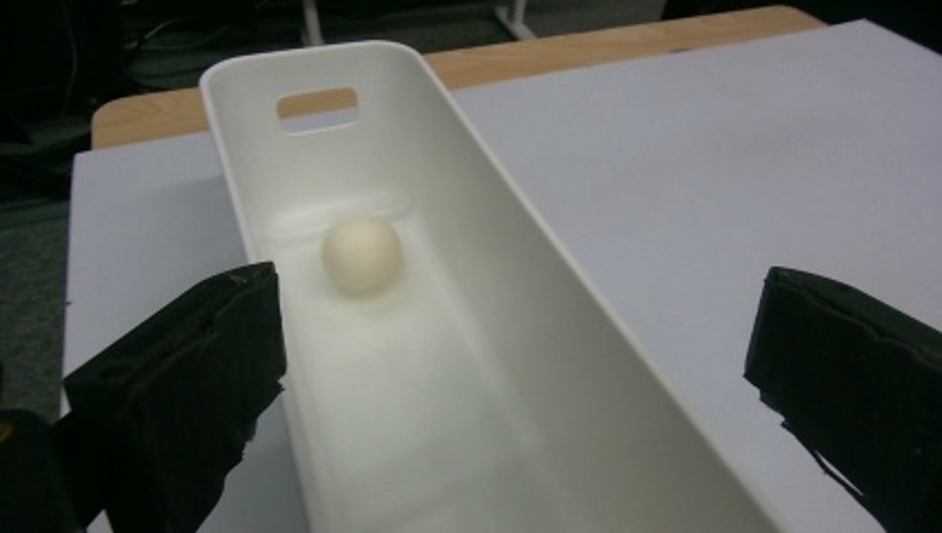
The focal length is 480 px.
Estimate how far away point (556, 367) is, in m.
0.184
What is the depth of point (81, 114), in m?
1.292
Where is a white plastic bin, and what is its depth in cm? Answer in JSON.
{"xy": [485, 416], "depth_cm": 21.6}
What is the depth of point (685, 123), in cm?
38.9
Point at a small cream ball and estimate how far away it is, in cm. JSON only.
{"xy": [361, 252], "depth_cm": 23.7}
